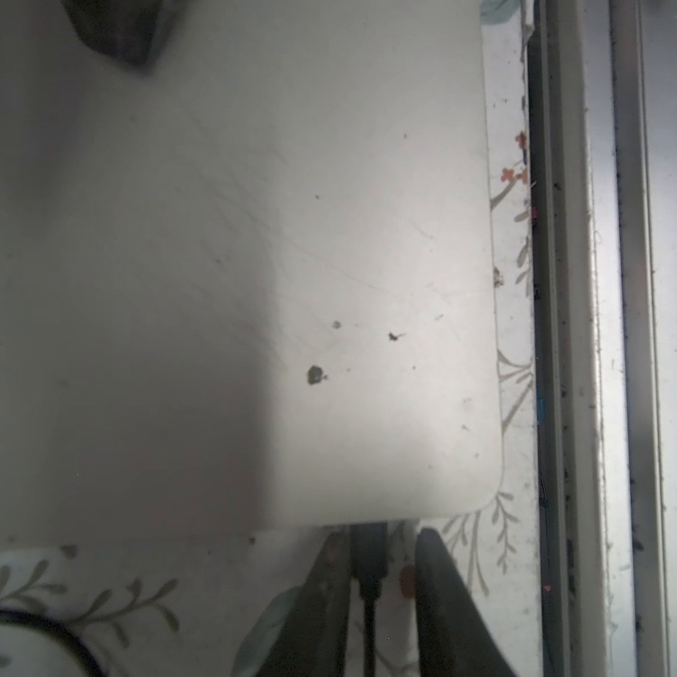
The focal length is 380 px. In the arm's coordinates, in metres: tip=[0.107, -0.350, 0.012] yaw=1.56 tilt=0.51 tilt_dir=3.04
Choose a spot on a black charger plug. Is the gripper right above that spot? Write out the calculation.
Black charger plug: at (369, 553)
Spot straight below the gripper: (394, 545)
Offset right in the picture: about -0.006 m
Offset up in the picture: about -0.002 m
Picture right, in the arm's axes = (cos(yaw), sin(yaw)) = (cos(1.56), sin(1.56)) = (0.011, 1.000)
Picture up, in the arm's axes = (-sin(yaw), cos(yaw)) = (-1.000, 0.011)
Move = offset right * picture right + offset up * picture up = -0.006 * (0.011, 1.000) + (-0.002) * (-1.000, 0.011) = (0.002, -0.006) m
Goal = tip + move = (0.107, -0.350) + (0.002, -0.006) = (0.109, -0.356) m
Distance to move = sqrt(0.002^2 + (-0.006)^2) = 0.006 m
Lined up (within 0.02 m)? 0.006 < 0.02, so yes
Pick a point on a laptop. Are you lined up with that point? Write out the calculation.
Laptop: at (172, 294)
Spot straight below the gripper: (394, 545)
Offset right in the picture: about -0.053 m
Offset up in the picture: about 0.059 m
Picture right, in the arm's axes = (cos(yaw), sin(yaw)) = (cos(1.56), sin(1.56)) = (0.011, 1.000)
Picture up, in the arm's axes = (-sin(yaw), cos(yaw)) = (-1.000, 0.011)
Move = offset right * picture right + offset up * picture up = -0.053 * (0.011, 1.000) + 0.059 * (-1.000, 0.011) = (-0.060, -0.052) m
Goal = tip + move = (0.107, -0.350) + (-0.060, -0.052) = (0.047, -0.402) m
Distance to move = sqrt((-0.060)^2 + (-0.052)^2) = 0.079 m
Lined up (within 0.02 m)? 0.079 >= 0.02, so no
